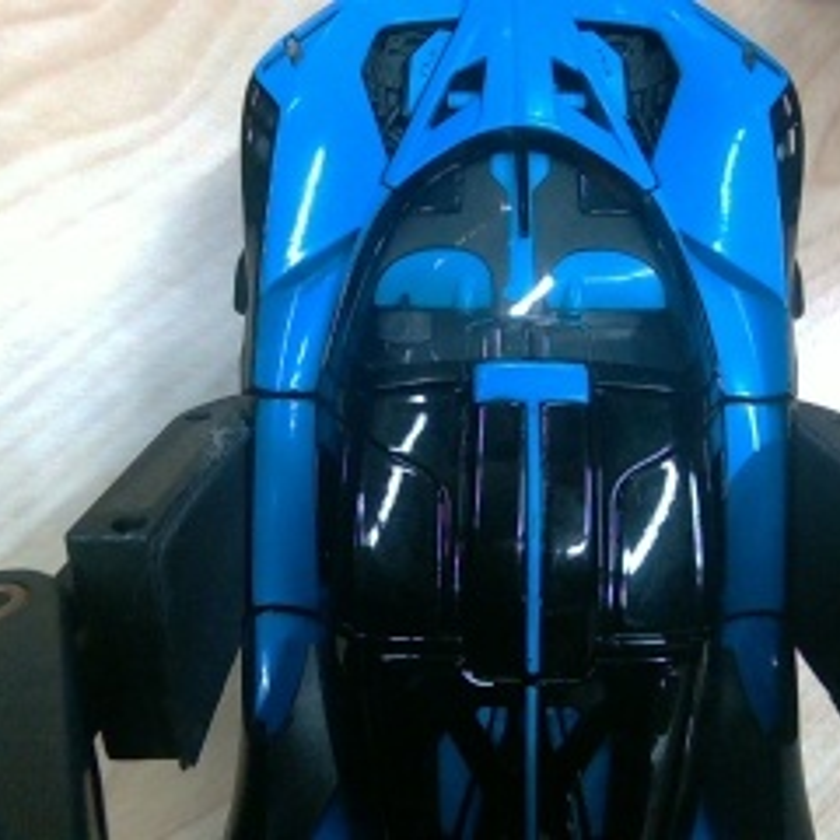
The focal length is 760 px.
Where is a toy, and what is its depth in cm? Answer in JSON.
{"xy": [582, 617], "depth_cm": 7.8}
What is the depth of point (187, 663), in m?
0.073
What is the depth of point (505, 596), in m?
0.078
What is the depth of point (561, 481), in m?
0.079
